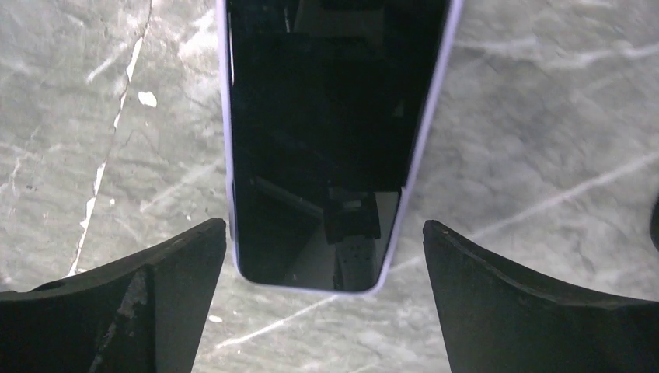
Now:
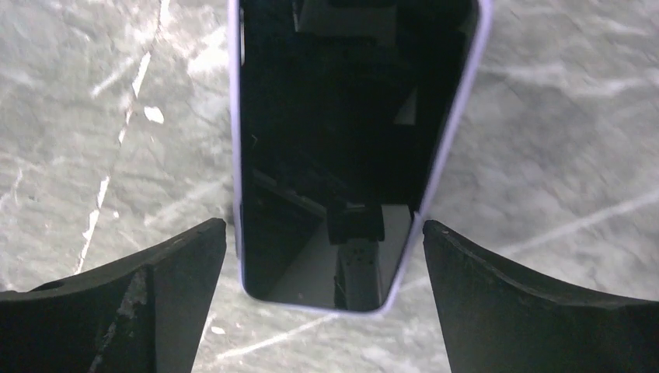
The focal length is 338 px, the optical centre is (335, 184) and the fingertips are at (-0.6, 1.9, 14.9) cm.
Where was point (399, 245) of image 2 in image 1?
[389, 222]
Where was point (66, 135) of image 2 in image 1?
[62, 122]
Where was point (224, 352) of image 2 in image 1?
[222, 341]
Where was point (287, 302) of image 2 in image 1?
[282, 285]
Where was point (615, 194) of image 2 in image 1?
[594, 166]
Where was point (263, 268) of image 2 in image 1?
[258, 249]
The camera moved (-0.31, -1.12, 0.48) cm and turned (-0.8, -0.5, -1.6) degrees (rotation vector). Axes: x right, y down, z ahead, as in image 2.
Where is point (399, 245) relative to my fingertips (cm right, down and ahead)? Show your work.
In image 1: (389, 222)
Lens distortion: small
Corrected for the turn = (389, 222) rotated by (0.8, 0.5, 1.6) degrees = (391, 219)
Disparity in y = 219 - 245 = -26 px
Pixels from centre = 219 - 184 = 35 px
Depth = (focal length * move down - pixels from centre * move ahead) / disparity = (338 * (-1.12) - 35 * 0.48) / (-26) = (-378.56 - 16.8) / (-26) = -395.36 / (-26) = 15.2 cm
Right of the camera = (x - centre x) * depth / focal length = (399 - 335) * 15.2 / 338 = 2.9 cm
Down from the camera = (y - centre y) * depth / focal length = (245 - 184) * 15.2 / 338 = 2.7 cm
From the fingertips = (right, down, depth) - fingertips = (2.9, 2.7, 15.2) - (-0.6, 1.9, 14.9) = (3.5, 0.8, 0.3) cm
Between the fingers? maybe
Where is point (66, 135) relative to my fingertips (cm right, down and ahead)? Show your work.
In image 1: (62, 122)
Lens distortion: small
Corrected for the turn = (62, 122) rotated by (0.8, 0.5, 1.6) degrees = (68, 110)
Disparity in y = 110 - 135 = -25 px
Pixels from centre = 110 - 184 = -74 px
Depth = (focal length * move down - pixels from centre * move ahead) / disparity = (338 * (-1.12) - (-74) * 0.48) / (-25) = (-378.56 - (-35.52)) / (-25) = -343.04 / (-25) = 13.7 cm
Right of the camera = (x - centre x) * depth / focal length = (66 - 335) * 13.7 / 338 = -10.9 cm
Down from the camera = (y - centre y) * depth / focal length = (135 - 184) * 13.7 / 338 = -2.0 cm
From the fingertips = (right, down, depth) - fingertips = (-10.9, -2.0, 13.7) - (-0.6, 1.9, 14.9) = (-10.3, -3.9, -1.2) cm
Between the fingers? no
